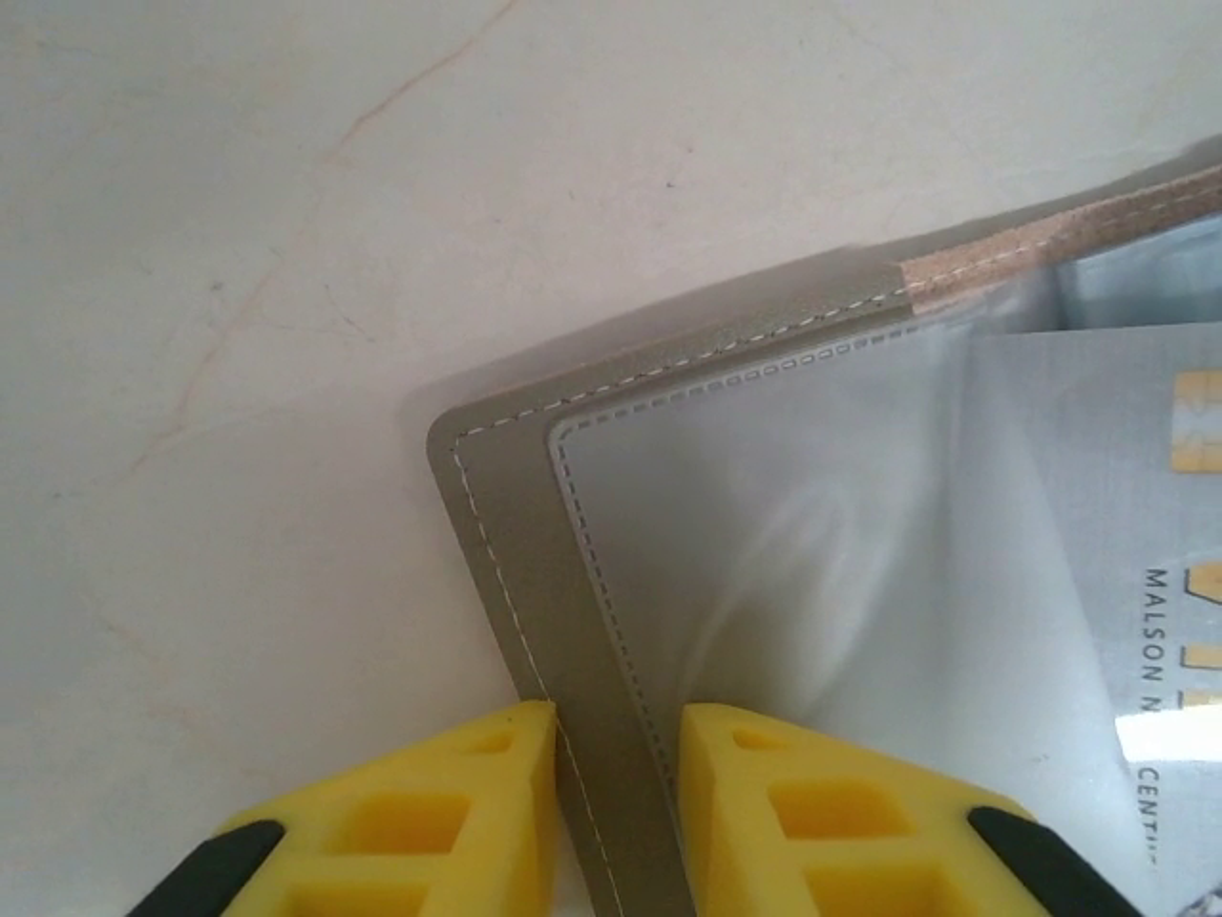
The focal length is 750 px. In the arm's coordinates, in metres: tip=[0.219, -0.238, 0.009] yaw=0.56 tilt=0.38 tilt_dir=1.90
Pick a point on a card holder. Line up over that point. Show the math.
Card holder: pixel (516, 516)
Going straight down, the gripper lands at: (624, 736)
Offset right in the picture ≈ -0.013 m
Offset up in the picture ≈ 0.028 m
Picture right, in the arm's axes = (cos(yaw), sin(yaw)) = (cos(0.56), sin(0.56)) = (0.847, 0.531)
Picture up, in the arm's axes = (-sin(yaw), cos(yaw)) = (-0.531, 0.847)
Move = offset right * picture right + offset up * picture up = -0.013 * (0.847, 0.531) + 0.028 * (-0.531, 0.847) = (-0.026, 0.017) m
New position = tip + move = (0.219, -0.238) + (-0.026, 0.017) = (0.193, -0.221) m
Length of the move = sqrt((-0.026)^2 + 0.017^2) = 0.031 m
Already lined up (within 0.02 m)? 0.031 >= 0.02, so no
